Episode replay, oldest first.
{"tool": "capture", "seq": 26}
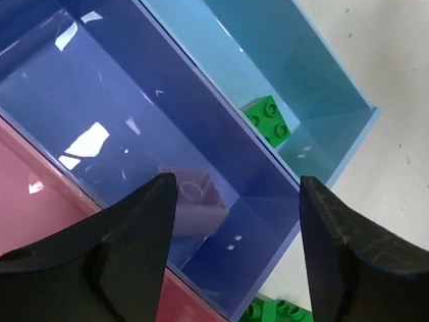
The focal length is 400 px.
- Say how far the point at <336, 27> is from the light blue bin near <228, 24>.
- I get 0.112 m.
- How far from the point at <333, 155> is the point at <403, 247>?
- About 0.154 m, straight-line.
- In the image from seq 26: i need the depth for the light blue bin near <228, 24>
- It's 0.266 m away.
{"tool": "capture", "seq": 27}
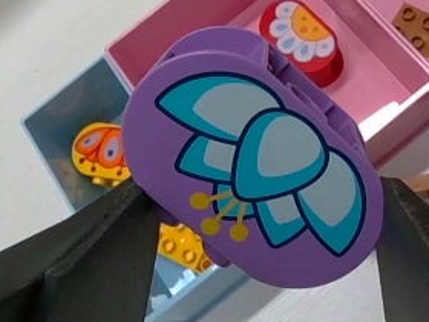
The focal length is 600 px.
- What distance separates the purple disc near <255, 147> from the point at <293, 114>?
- Looks like 0.011 m.
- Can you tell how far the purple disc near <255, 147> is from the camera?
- 0.126 m or so.
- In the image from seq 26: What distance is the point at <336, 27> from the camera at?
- About 0.324 m from the camera.
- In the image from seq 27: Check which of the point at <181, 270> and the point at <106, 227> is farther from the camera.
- It would be the point at <181, 270>.
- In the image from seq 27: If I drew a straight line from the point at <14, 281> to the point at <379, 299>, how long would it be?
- Estimated: 0.332 m.
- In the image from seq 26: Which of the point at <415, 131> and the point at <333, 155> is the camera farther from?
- The point at <415, 131>, it's more distant.
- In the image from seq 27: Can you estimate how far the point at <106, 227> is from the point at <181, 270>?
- ~0.324 m
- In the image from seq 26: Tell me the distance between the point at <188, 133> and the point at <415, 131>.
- Roughly 0.233 m.
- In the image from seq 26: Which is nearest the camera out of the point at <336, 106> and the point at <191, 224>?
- The point at <191, 224> sits closer.
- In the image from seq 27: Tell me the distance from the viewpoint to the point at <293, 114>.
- Somewhere near 0.123 m.
